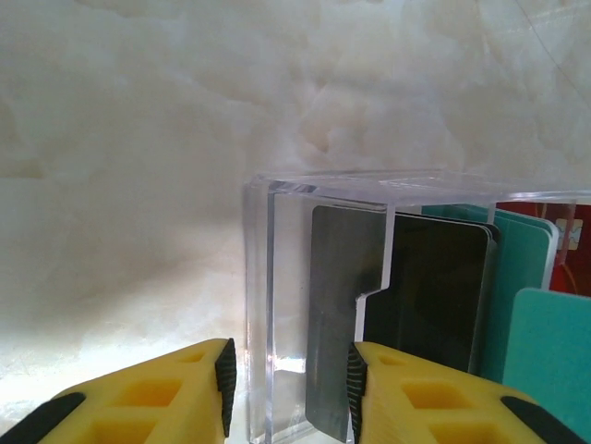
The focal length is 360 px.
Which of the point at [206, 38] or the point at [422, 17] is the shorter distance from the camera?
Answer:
The point at [206, 38] is closer to the camera.
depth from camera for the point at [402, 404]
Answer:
It's roughly 2.4 inches from the lens.
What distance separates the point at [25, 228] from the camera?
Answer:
The camera is 3.6 inches from the point at [25, 228].
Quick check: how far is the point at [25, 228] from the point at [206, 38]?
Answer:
About 2.7 inches.
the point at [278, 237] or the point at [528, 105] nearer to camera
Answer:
That would be the point at [278, 237].
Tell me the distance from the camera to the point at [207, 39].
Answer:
Roughly 4.0 inches from the viewpoint.
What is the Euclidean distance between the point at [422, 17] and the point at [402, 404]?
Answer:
approx 5.5 inches
